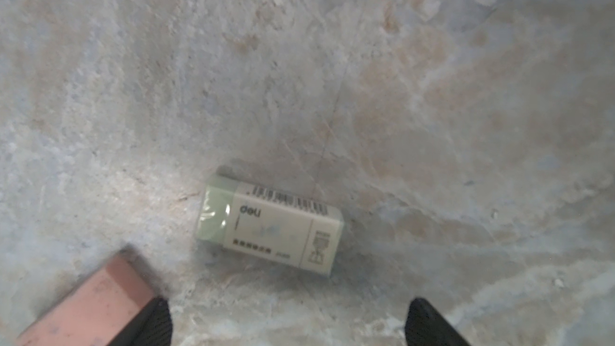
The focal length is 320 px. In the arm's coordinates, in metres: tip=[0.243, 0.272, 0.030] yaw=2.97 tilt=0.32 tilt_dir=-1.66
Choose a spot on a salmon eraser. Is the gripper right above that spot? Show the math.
Salmon eraser: at (68, 337)
Where the gripper would land: (294, 282)
Offset right in the picture ≈ -0.076 m
Offset up in the picture ≈ -0.015 m
Picture right, in the arm's axes = (cos(yaw), sin(yaw)) = (cos(2.97), sin(2.97)) = (-0.985, 0.171)
Picture up, in the arm's axes = (-sin(yaw), cos(yaw)) = (-0.171, -0.985)
Move = offset right * picture right + offset up * picture up = -0.076 * (-0.985, 0.171) + (-0.015) * (-0.171, -0.985) = (0.077, 0.002) m
Goal = tip + move = (0.243, 0.272) + (0.077, 0.002) = (0.320, 0.274) m
Distance to move = sqrt(0.077^2 + 0.002^2) = 0.077 m
Lined up (within 0.02 m)? 0.077 >= 0.02, so no
